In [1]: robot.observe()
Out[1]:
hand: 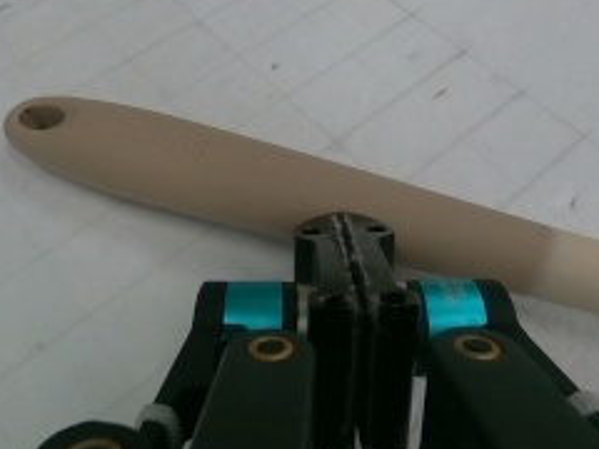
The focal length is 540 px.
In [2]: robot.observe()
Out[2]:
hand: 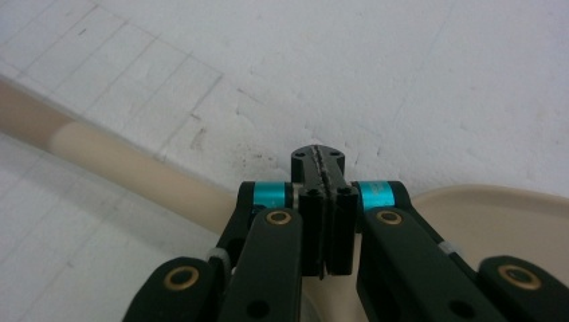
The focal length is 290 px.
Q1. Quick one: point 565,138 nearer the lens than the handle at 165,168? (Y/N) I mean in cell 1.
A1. N.

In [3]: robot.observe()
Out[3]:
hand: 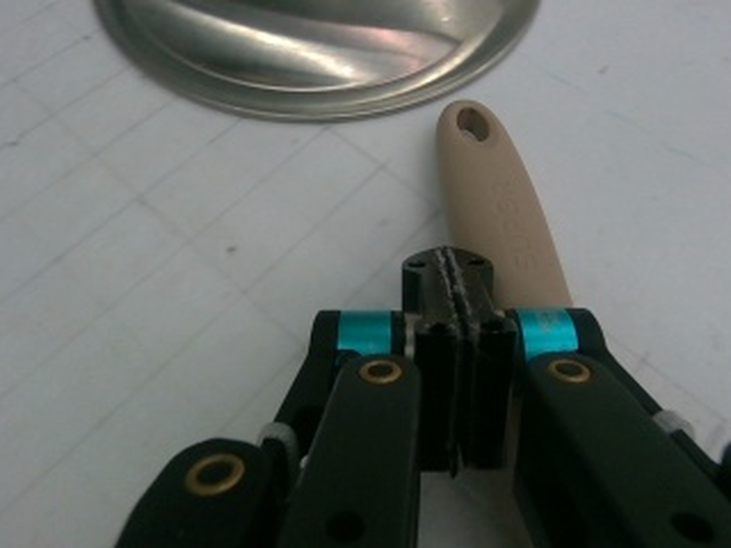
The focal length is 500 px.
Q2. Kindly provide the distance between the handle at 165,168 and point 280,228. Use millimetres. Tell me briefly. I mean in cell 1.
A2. Roughly 26 millimetres in a straight line.

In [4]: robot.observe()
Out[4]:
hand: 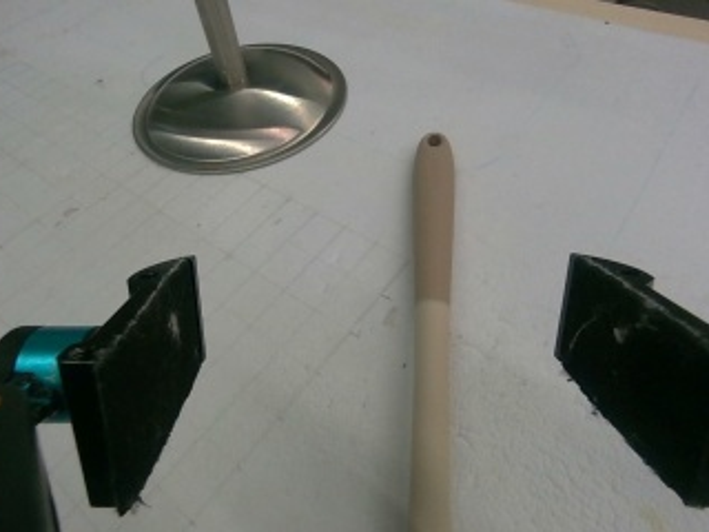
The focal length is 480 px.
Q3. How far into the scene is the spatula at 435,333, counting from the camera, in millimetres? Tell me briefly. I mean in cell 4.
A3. About 190 millimetres from the camera.

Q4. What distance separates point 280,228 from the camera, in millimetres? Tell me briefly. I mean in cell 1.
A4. 101 millimetres or so.

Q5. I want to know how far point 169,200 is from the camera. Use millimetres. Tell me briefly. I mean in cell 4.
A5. Estimated at 273 millimetres.

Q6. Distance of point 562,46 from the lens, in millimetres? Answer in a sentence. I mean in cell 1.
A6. That's 152 millimetres.

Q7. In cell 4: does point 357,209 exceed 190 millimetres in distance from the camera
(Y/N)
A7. Y.

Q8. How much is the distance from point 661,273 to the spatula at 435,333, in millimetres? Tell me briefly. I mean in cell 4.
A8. Estimated: 112 millimetres.

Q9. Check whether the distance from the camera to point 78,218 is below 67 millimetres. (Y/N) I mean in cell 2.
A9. N.

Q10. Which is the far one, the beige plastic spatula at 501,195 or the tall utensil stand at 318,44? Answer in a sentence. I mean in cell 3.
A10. That's the tall utensil stand.

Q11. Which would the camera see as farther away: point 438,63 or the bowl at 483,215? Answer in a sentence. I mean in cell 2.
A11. That would be point 438,63.

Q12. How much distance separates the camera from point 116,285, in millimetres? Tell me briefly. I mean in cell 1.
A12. Depth: 115 millimetres.

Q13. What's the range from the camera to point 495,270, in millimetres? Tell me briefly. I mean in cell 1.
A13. Approximately 97 millimetres.

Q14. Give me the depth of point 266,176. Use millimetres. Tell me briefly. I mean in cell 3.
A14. Roughly 130 millimetres from the viewpoint.

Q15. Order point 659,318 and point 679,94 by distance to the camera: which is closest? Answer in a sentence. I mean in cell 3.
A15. I'd say point 659,318.

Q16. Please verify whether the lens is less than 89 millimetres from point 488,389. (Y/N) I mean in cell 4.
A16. N.

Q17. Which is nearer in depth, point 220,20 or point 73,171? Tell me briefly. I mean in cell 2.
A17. Going with point 73,171.

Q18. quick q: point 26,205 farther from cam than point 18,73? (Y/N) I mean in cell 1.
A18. N.

